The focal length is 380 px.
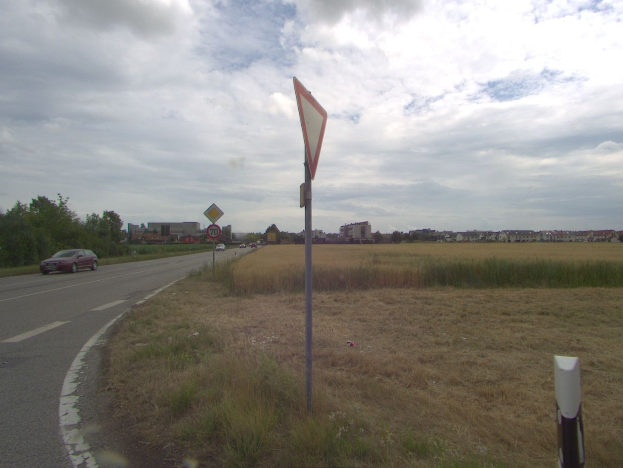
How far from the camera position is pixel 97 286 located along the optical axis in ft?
47.7

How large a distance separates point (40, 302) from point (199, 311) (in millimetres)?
5113

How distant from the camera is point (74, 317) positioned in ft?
26.8

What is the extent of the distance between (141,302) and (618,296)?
535 inches

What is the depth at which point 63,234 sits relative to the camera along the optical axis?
1740 inches

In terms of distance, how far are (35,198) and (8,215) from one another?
17674 mm

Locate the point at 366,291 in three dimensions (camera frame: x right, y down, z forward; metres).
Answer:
(1.82, 1.78, 12.31)

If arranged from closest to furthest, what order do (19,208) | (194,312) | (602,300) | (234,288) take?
(194,312) < (602,300) < (234,288) < (19,208)

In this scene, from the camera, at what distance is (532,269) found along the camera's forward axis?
14482mm

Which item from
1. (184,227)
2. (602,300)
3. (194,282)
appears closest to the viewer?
(602,300)

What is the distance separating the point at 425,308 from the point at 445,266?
5.19 metres

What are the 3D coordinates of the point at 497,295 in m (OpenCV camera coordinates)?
(5.84, 1.83, 11.69)

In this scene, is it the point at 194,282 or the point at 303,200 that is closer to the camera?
the point at 303,200

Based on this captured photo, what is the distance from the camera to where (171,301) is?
32.3 ft

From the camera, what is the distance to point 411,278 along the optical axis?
13.6 metres

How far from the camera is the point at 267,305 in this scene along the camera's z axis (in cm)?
947

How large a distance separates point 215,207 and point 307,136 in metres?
13.4

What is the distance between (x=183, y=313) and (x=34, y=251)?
36.0 meters

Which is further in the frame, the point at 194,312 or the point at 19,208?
the point at 19,208

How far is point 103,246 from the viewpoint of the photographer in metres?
50.3

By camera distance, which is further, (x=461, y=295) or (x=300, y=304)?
(x=461, y=295)

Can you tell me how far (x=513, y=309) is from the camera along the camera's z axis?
923 cm

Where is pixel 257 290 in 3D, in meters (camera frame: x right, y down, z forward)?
(-1.72, 1.75, 12.45)
